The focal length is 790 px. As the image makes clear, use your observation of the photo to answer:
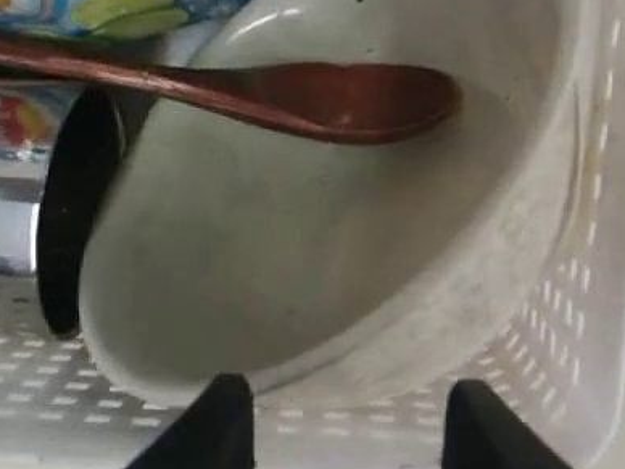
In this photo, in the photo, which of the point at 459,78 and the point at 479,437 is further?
the point at 459,78

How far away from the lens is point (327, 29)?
189 mm

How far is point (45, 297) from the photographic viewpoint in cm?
17.8

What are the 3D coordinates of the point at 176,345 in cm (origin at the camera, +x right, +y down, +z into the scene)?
(-3.0, 2.4, 17.3)

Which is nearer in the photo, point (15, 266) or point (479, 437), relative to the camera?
point (479, 437)

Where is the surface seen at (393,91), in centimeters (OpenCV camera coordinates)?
(1.8, -3.2, 17.4)

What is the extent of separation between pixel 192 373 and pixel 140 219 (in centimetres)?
4.3

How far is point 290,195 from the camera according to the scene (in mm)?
193

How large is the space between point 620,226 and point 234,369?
0.082 meters

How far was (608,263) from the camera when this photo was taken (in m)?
0.155

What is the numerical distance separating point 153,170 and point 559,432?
0.110m

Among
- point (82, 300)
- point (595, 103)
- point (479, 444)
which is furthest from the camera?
point (82, 300)

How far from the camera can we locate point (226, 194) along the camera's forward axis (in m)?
0.195

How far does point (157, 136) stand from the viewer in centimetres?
19.3

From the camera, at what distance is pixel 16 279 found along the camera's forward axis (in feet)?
0.577

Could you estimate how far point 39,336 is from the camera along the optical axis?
18.4cm

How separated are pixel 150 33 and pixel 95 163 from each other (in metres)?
0.034
